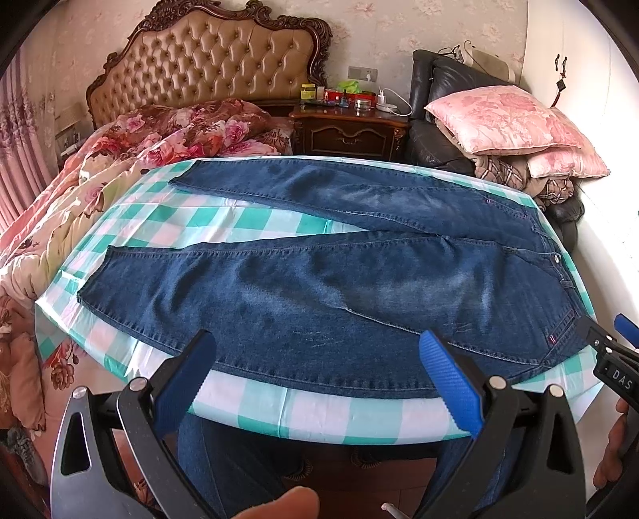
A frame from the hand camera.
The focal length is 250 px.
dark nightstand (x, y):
(348, 132)
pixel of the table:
(304, 415)
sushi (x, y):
no sushi visible
